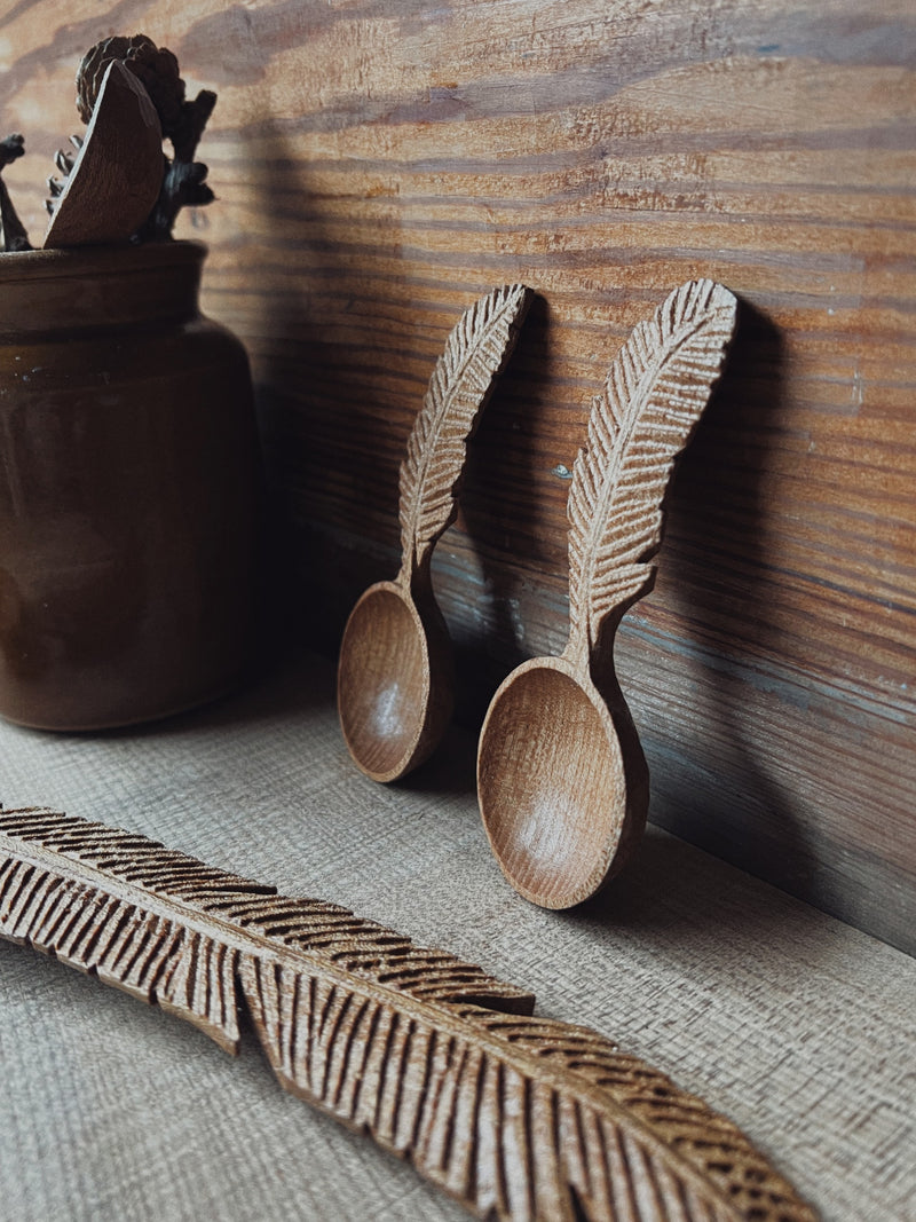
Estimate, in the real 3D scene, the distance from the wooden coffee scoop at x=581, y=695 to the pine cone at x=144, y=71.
190 mm
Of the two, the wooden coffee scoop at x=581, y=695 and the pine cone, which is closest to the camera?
The wooden coffee scoop is closer to the camera.
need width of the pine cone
Looks like 26 mm.
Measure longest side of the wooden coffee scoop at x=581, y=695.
I'd guess 131 mm.
